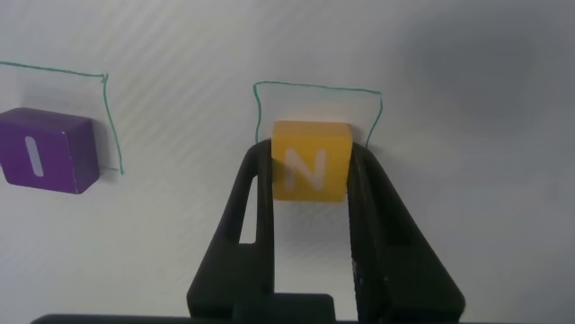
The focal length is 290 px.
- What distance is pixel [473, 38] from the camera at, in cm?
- 10.3 centimetres.
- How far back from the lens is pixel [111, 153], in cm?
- 12.7 centimetres.
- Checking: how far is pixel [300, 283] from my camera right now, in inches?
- 6.4 inches.
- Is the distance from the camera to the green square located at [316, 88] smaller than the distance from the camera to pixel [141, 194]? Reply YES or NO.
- YES.
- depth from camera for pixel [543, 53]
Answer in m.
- 0.104 metres.
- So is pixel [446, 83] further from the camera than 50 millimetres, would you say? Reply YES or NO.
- YES.
